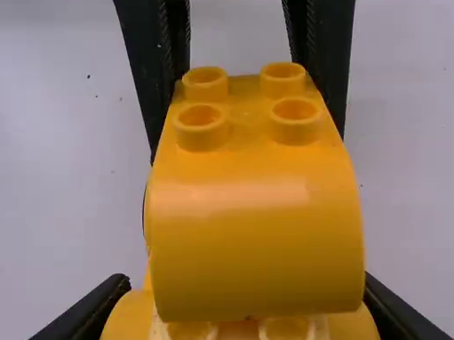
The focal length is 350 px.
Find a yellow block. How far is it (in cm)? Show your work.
Pixel: (253, 218)
Endpoints: (146, 200), (355, 183)
Size in pixels = sqrt((355 - 146)^2 + (200 - 183)^2) = 210 px
True size ≈ 3.5 cm
Distance from the camera = focal length * true size / size in pixels = 350 * 3.5 / 210 = 5.8 cm
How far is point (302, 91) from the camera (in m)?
0.080
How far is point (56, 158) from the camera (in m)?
0.156
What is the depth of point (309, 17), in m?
0.077
